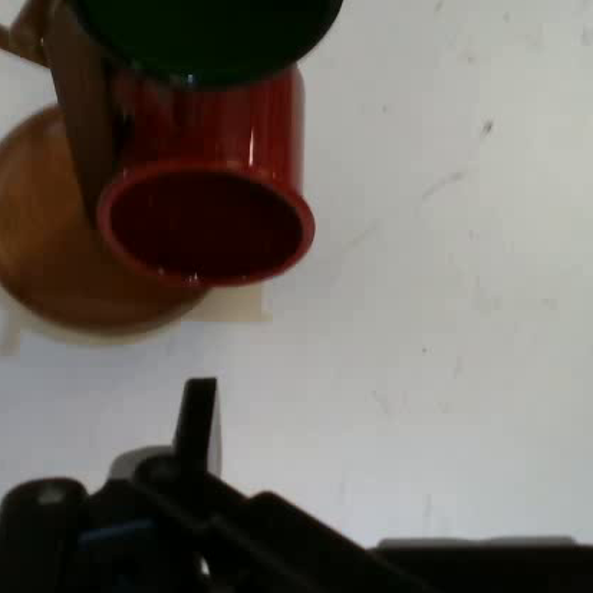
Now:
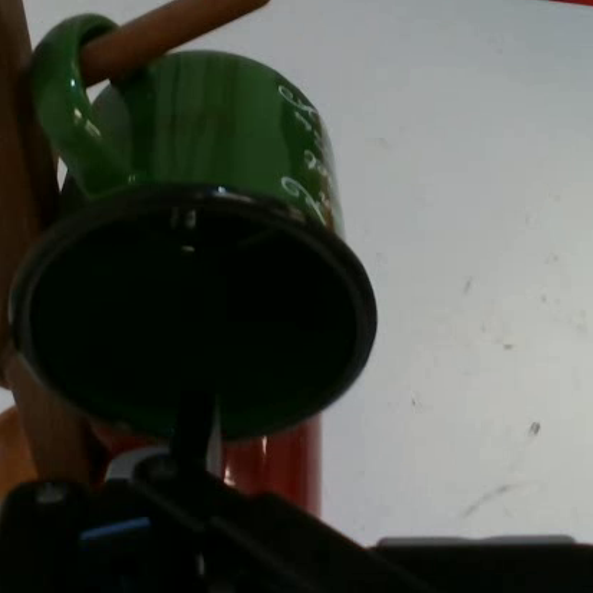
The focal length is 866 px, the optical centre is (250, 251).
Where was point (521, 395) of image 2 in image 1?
[479, 101]
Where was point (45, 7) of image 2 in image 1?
out of view
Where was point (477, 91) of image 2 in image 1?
out of view
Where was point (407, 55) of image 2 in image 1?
out of view
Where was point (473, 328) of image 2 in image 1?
[440, 44]
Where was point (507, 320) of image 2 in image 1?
[471, 37]
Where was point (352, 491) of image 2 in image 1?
[330, 181]
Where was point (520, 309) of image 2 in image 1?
[483, 27]
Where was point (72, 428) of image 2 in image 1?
[100, 101]
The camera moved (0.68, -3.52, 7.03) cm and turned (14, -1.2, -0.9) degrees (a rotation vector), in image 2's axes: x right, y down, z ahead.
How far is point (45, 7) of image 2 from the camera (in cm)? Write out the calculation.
Match in image 1: out of view, so can't triangulate
Depth ≈ 69.6 cm
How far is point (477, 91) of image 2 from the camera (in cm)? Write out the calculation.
Match in image 1: out of view, so can't triangulate
Depth ≈ 63.0 cm
